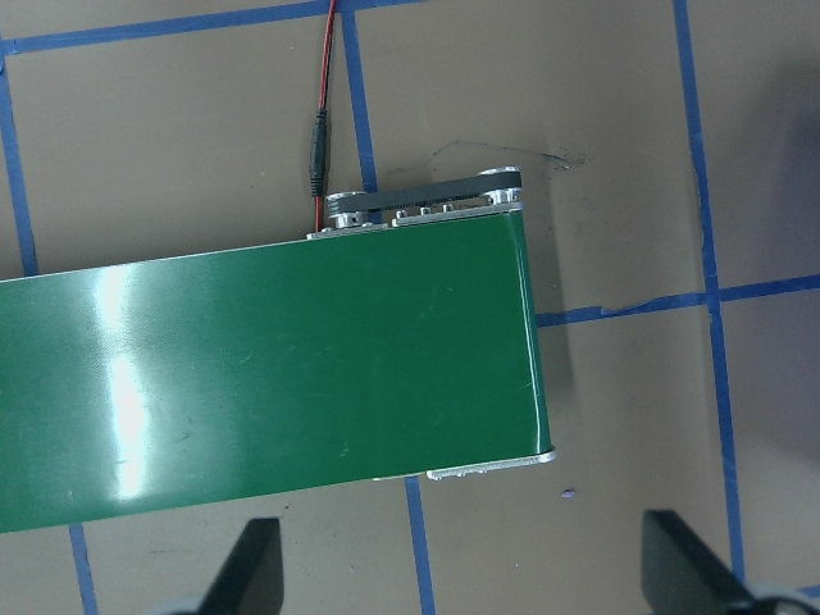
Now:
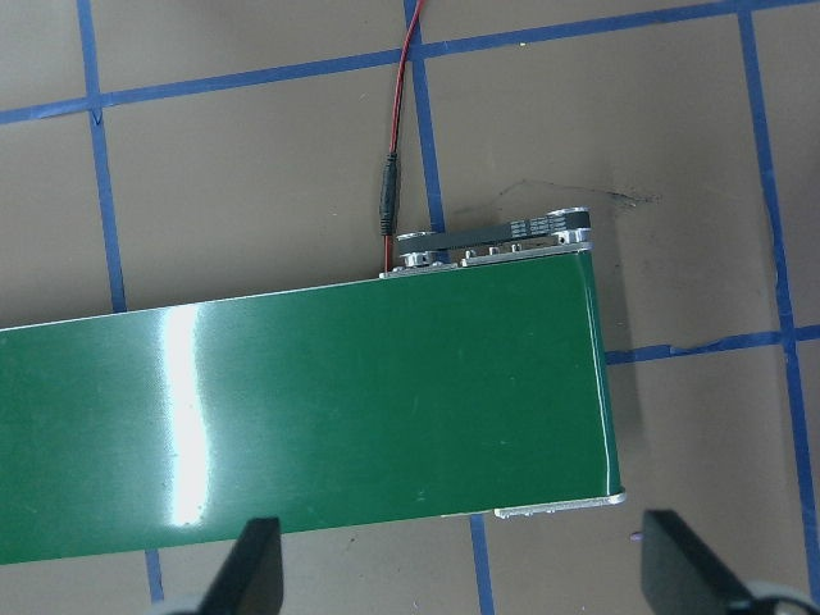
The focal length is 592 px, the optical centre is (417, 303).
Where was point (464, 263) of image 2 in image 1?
[394, 223]
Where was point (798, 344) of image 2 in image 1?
[723, 304]
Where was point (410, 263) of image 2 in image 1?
[340, 224]
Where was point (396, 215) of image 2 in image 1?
[327, 175]
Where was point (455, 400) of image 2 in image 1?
[387, 363]
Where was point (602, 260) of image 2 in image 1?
[535, 222]
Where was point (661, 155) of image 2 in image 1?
[594, 117]
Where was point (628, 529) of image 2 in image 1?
[559, 487]
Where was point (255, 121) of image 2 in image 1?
[175, 73]
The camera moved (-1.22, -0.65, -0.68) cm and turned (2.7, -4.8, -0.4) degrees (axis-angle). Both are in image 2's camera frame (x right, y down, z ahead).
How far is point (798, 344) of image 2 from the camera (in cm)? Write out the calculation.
Match in image 1: (723, 304)
Lens distortion: small
Without the rotation = (723, 304) rotated by (-2.7, 4.8, 0.4) degrees = (789, 335)
Parallax in x = 789 - 798 = -9 px, too small to triangulate
Estimated depth ≈ 42.5 cm
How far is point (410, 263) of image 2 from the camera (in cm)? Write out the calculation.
Match in image 1: (340, 224)
Lens distortion: small
Without the rotation = (340, 224) rotated by (-2.7, 4.8, 0.4) degrees = (391, 252)
Parallax in x = 391 - 410 = -19 px
Pixels from centre = 391 - 417 = -26 px
Depth = (focal length · move right - pixels from centre · move ahead) / parallax = (592 · (-1.22) - (-26) · (-0.68)) / (-19) = (-722.24 - 17.68) / (-19) = -739.92 / (-19) = 38.9 cm
